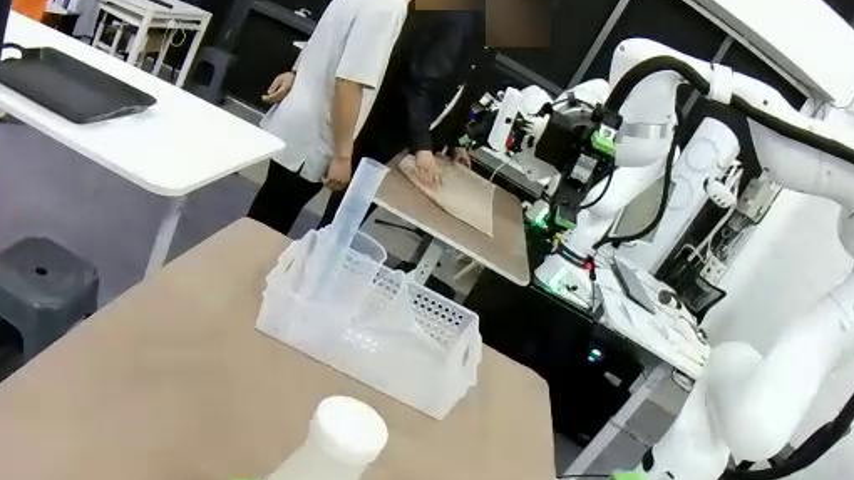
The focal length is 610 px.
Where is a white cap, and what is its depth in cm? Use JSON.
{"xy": [347, 425], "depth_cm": 39.3}
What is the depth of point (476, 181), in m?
2.669
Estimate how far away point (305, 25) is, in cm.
457.4
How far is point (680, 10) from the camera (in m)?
4.204
